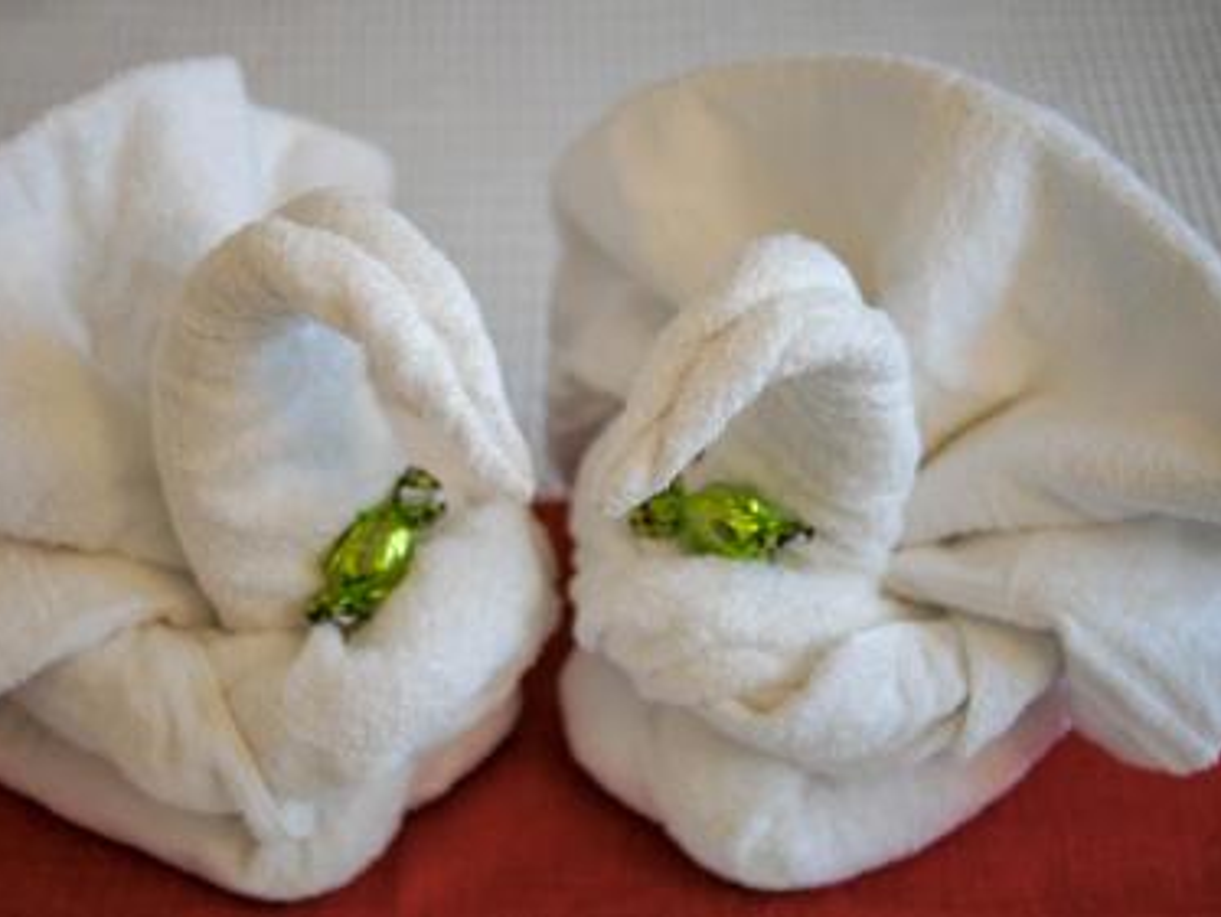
- What's the straight distance from the white towel at pixel 171,494 over to the point at 941,425? [cm] Roughly is fine.
- It's about 22 centimetres.
- What's the distance to the point at 657,233 from the camera position? [cm] Roughly is fine.
- Around 75 centimetres.
- Checking: how far is the point at 1105,680 from the point at 657,233? [cm] Roughly is fine.
- About 18 centimetres.
- distance camera the white towel at pixel 171,494
[cm] Roughly is fine.
- 69 centimetres from the camera.
- Give me the range from the camera to the point at 1105,680. [cm] Roughly is fine.
- Approximately 69 centimetres.
